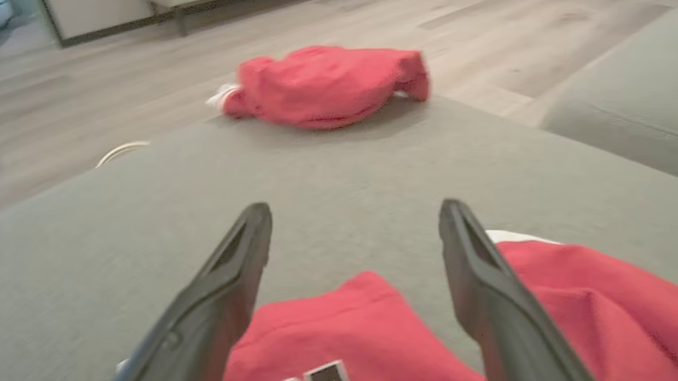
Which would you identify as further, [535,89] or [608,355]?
[535,89]

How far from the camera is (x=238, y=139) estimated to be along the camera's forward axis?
0.41 m

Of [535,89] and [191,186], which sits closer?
[191,186]

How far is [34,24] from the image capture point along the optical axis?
242.1cm

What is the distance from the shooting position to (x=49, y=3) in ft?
6.03

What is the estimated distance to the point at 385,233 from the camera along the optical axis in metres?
0.27

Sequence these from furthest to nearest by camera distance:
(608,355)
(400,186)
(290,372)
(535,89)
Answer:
1. (535,89)
2. (400,186)
3. (290,372)
4. (608,355)

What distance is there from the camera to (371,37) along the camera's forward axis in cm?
173.8

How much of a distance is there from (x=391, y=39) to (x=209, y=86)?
29.49 inches

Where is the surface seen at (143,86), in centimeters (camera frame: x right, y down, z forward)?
(-71.6, -38.2, 154.4)

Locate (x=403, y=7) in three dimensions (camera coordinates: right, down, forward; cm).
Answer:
(32.6, -92.2, 207.9)

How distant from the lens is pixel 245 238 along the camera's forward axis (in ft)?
0.32

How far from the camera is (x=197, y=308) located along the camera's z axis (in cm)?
7.8

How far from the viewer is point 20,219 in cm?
35.9

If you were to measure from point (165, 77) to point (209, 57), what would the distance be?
0.695ft

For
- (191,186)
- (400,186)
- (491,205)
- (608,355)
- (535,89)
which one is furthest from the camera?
(535,89)

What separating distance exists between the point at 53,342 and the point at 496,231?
0.27 metres

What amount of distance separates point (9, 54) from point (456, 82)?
6.871ft

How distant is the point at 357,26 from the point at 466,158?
168.3 centimetres

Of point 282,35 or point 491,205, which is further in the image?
point 282,35

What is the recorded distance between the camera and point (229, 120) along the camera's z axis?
1.488ft

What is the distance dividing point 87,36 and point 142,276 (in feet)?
7.13

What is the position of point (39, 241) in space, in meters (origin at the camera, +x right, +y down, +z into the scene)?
(-0.231, 0.040, 0.326)
